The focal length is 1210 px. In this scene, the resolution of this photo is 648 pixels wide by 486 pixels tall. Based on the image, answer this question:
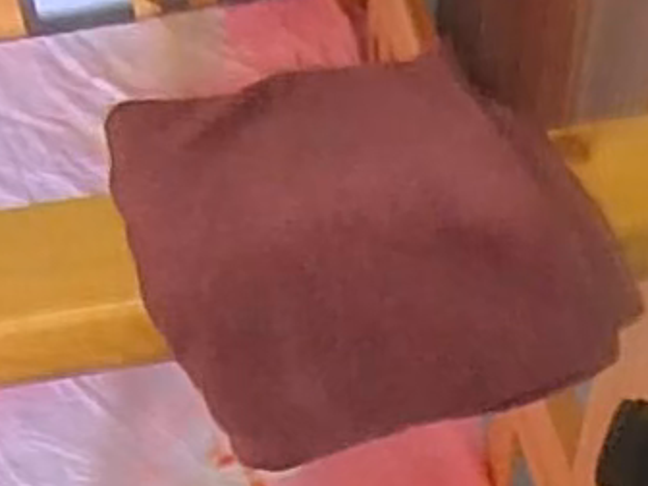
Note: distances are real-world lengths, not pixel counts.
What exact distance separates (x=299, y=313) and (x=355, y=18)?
132.4 cm

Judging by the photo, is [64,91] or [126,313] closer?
[126,313]

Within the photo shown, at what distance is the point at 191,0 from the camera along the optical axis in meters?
1.77

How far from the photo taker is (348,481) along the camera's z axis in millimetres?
1236

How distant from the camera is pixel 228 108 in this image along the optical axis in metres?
0.43

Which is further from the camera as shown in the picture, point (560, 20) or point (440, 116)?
point (560, 20)

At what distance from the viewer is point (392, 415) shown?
15.56 inches

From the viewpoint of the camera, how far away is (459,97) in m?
0.43

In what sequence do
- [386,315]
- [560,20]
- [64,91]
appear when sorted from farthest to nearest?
1. [64,91]
2. [560,20]
3. [386,315]

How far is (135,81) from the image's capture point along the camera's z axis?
1.68m

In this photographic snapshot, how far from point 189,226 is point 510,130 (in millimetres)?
120

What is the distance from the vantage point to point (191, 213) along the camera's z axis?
1.274 ft

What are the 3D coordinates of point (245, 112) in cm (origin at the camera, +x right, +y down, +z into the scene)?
(-2.7, -4.6, 43.2)

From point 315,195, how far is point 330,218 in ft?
0.04

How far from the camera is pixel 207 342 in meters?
0.39

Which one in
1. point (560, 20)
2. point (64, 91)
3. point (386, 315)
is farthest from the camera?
point (64, 91)

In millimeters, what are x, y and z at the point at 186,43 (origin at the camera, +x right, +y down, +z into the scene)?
(-193, -279, 1723)

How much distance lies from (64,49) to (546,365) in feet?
4.72

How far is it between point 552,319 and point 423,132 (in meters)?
0.08

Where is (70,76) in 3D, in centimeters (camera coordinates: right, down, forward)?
(-34.6, -22.7, 168.6)

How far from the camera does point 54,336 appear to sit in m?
0.40

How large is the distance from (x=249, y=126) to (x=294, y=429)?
0.11 meters

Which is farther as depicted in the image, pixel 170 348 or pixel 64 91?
pixel 64 91
